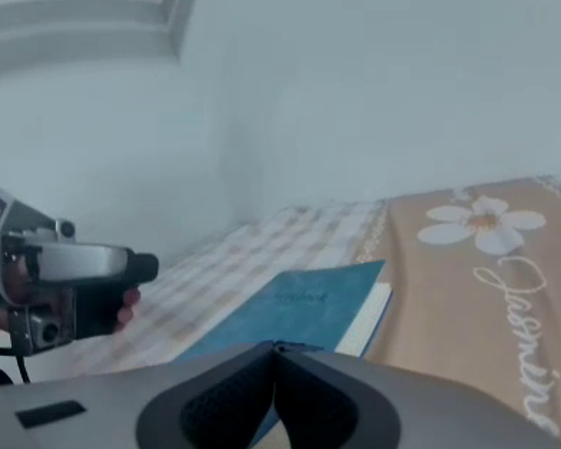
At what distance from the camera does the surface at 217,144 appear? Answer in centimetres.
73.7 centimetres
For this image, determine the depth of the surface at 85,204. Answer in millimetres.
456 millimetres
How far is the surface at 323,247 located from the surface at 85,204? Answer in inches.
23.8 inches
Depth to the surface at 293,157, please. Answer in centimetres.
58.5 centimetres
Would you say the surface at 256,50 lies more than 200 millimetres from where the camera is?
yes
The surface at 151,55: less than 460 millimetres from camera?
no
